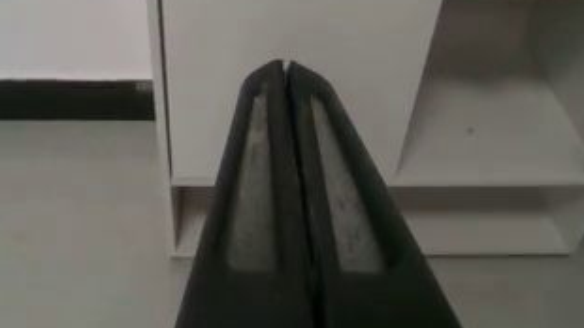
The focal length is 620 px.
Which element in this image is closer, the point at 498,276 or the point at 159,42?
the point at 159,42

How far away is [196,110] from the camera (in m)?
0.62

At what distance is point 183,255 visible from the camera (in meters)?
0.79

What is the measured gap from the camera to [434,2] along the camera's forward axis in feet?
1.86

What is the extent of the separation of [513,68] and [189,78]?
0.53 m

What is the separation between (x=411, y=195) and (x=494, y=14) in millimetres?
296

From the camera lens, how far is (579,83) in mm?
817

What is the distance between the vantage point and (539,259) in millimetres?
888

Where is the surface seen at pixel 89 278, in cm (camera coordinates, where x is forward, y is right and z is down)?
(78.3, -25.9, 14.5)

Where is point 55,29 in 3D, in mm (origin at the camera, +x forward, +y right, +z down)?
(852, -341, -193)

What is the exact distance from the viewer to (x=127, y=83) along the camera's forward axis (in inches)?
36.23

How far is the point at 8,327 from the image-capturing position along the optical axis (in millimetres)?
732

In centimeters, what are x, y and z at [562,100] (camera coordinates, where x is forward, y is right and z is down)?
(86.0, 35.8, -8.6)

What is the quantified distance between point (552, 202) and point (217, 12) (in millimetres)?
585

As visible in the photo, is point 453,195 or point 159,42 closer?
point 159,42

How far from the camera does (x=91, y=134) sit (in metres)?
0.94

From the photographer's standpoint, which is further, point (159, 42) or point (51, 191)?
point (51, 191)

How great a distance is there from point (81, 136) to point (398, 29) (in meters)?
0.55

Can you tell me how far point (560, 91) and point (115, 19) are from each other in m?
0.62

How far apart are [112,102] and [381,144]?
17.87 inches

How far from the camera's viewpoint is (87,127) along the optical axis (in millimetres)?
944
